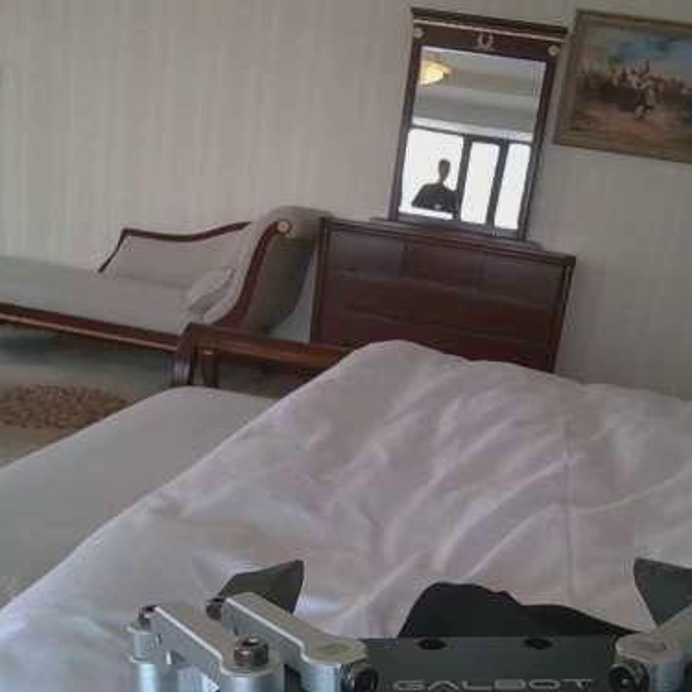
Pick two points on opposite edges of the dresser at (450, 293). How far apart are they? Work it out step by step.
True size: about 111.4 cm
Endpoints: (318, 278), (565, 307)
Size in the image = sqrt((565 - 318)^2 + (307 - 278)^2) = 249 px
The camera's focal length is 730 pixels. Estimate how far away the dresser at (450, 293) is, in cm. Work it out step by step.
Depth = focal length * true size / size in the image = 730 * 111.4 / 249 = 326.6 cm
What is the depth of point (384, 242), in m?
3.222
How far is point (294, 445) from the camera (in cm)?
96.3
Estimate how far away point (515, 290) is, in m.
3.206
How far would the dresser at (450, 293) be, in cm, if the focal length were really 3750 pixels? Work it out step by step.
Depth = focal length * true size / size in the image = 3750 * 111.4 / 249 = 1677.7 cm
